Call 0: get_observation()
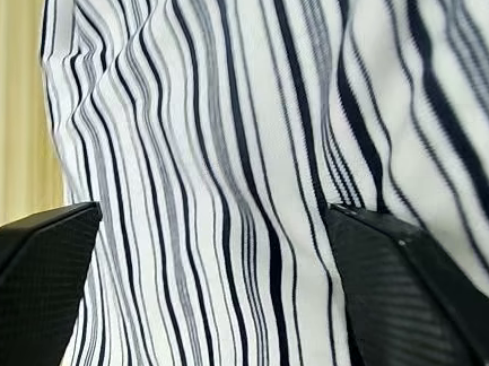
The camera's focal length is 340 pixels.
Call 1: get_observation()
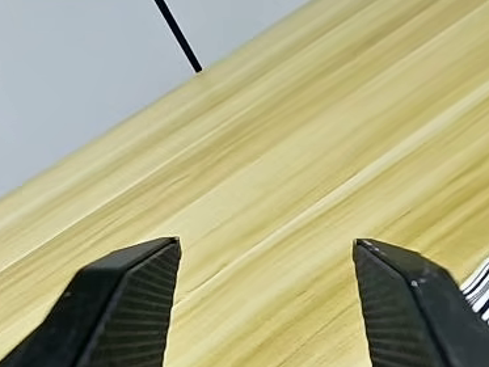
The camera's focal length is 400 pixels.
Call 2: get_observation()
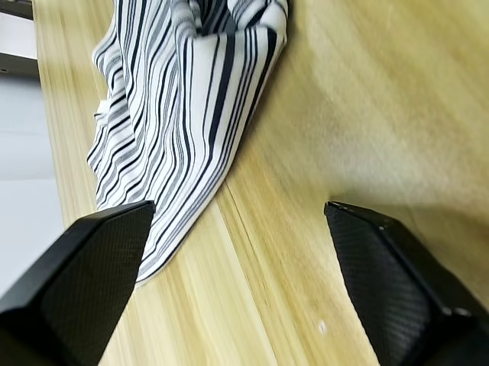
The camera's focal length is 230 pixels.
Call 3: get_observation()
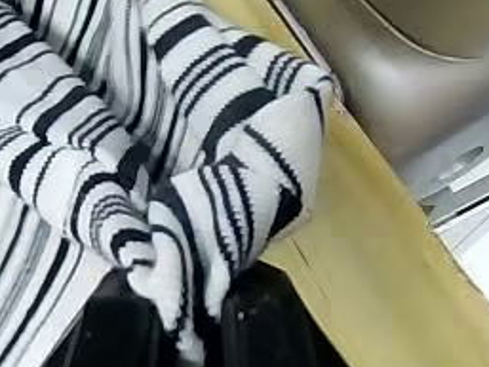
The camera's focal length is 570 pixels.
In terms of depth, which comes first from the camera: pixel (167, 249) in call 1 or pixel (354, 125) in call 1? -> Pixel (167, 249) in call 1 is closer to the camera.
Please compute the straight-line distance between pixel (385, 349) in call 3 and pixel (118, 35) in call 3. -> Around 109mm.
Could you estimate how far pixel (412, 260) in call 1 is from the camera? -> It's about 75mm away.
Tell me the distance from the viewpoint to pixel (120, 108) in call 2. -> Depth: 242mm.
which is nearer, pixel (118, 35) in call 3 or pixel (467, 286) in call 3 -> That would be pixel (118, 35) in call 3.
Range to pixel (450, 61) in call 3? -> It's roughly 184mm from the lens.
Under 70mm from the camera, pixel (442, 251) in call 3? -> No
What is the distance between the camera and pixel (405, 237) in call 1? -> The depth is 289mm.
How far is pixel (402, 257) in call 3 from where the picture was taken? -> Around 171mm.
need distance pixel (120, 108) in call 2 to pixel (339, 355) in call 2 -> Roughly 275mm in a straight line.
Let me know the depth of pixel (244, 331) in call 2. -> Its depth is about 146mm.
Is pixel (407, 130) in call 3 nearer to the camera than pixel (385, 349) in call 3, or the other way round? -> Pixel (385, 349) in call 3 is nearer.
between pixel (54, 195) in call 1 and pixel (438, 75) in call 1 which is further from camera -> Pixel (54, 195) in call 1.
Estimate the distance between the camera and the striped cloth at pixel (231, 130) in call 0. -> 117mm from the camera.
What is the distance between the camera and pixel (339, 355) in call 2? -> Close to 102mm.
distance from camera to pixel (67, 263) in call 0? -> Depth: 76mm.
